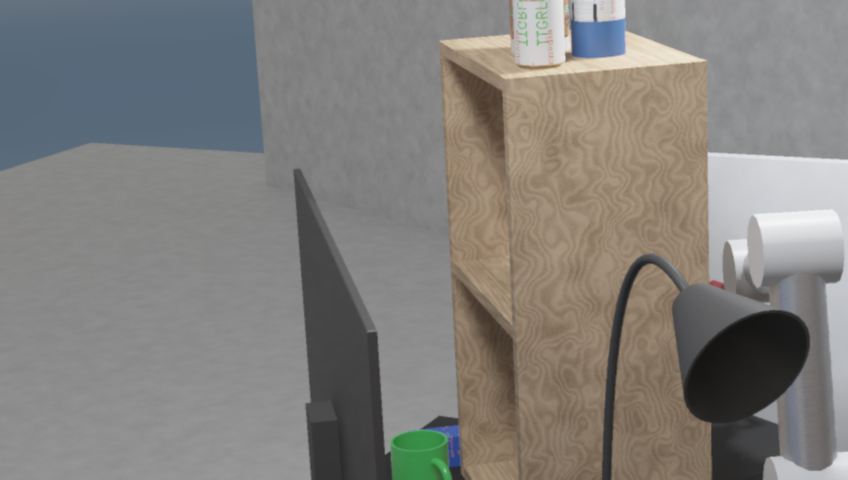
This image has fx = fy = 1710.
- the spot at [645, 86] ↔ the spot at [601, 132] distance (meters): 0.07
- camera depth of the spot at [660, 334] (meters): 1.86
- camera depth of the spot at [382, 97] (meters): 6.29
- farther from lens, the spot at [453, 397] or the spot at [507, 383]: spot at [453, 397]
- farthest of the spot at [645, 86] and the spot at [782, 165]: spot at [782, 165]
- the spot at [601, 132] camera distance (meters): 1.79
